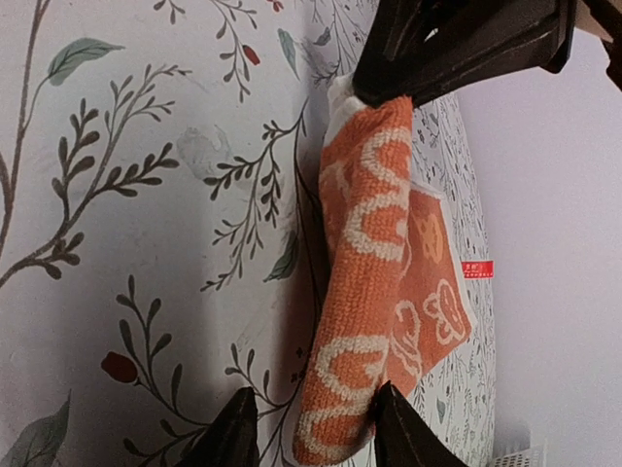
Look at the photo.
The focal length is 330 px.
(1) Can you tell how far the point at <72, 92> is from the camera? Answer in a sentence.
Solution: The z-distance from the camera to the point at <72, 92> is 2.8 inches.
(2) What depth would a depth sensor at the camera report for the point at <315, 410>? Answer in a sentence.
Solution: The z-distance from the camera to the point at <315, 410> is 3.2 inches.
(3) whats closer to the camera the point at <415, 450> or the point at <405, 200>
Answer in a sentence.
Solution: In this photo, of the point at <415, 450> and the point at <405, 200>, the one closer to the camera is the point at <415, 450>.
(4) Camera-to-point at <122, 241> range? Answer in a sentence.
Solution: Measured from the camera, the point at <122, 241> is 3.2 inches away.
(5) If I'm looking through this camera, how far away is the point at <388, 423>? Answer in a sentence.
Solution: Along the camera's viewing axis, the point at <388, 423> is 3.0 inches out.
(6) If I'm looking through this camera, how far away is the point at <55, 61>? Tell me briefly.
Solution: The depth at the point at <55, 61> is 2.6 inches.
